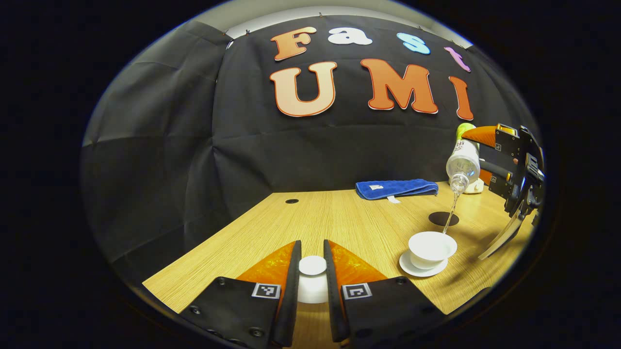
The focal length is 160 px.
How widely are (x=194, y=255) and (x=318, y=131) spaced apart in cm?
66.7

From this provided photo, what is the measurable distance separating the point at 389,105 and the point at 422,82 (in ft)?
0.932

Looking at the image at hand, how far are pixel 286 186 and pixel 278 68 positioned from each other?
2.260ft

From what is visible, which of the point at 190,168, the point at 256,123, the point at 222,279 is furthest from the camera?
the point at 256,123

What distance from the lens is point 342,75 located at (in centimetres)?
55.2

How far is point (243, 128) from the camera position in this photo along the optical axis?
0.659 meters

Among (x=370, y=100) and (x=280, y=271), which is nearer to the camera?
(x=280, y=271)

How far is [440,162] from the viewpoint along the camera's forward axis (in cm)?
59.1

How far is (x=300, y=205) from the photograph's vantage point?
0.579m

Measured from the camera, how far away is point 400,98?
54.6 cm

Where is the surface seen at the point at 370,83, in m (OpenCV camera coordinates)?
(0.274, -0.489, 0.549)

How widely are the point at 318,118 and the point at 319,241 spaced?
1.805ft

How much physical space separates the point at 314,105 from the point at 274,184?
46.5 cm

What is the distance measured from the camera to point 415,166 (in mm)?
642

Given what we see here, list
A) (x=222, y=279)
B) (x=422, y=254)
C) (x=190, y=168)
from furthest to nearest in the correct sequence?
(x=190, y=168) > (x=422, y=254) > (x=222, y=279)

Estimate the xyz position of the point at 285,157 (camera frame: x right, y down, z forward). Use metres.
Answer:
(-0.118, -0.104, 0.703)

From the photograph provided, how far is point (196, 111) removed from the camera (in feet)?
1.637

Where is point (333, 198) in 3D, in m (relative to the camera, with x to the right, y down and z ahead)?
(0.093, 0.102, 0.626)

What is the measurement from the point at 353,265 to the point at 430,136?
790 mm

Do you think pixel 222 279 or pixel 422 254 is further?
pixel 422 254

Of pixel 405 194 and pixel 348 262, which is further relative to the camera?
pixel 405 194

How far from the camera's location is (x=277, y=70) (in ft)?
1.904

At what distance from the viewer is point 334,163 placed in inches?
27.32
